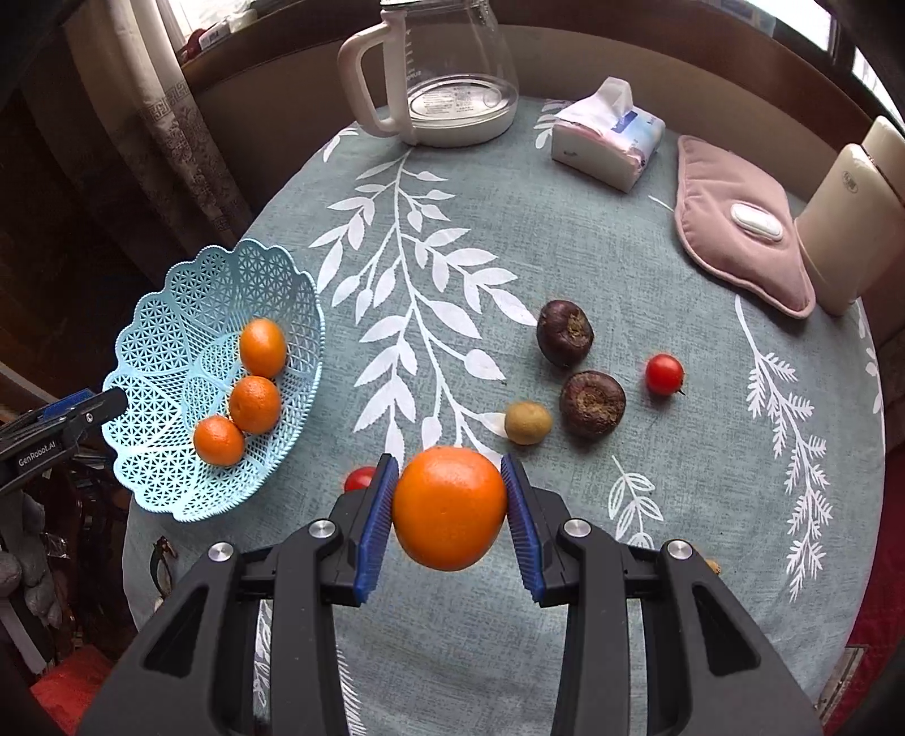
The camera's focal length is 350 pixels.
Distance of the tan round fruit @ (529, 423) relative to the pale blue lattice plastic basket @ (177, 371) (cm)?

29.2

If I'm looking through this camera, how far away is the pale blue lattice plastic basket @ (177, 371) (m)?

0.239

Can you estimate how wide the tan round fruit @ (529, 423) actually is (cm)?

2.8

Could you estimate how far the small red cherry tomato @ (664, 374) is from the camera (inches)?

7.6

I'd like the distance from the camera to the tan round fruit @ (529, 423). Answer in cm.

19.4

